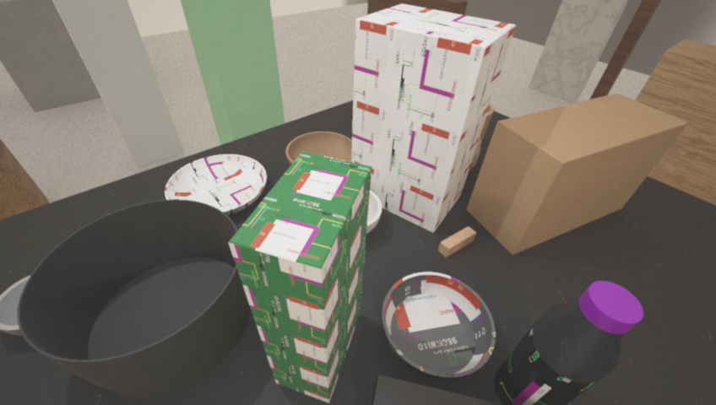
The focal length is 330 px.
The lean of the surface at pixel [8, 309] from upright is 14 deg.
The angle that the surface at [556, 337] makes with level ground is 67 deg.
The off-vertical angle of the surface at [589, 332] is 23 deg.
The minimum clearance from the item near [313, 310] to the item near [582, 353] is 0.14 m.
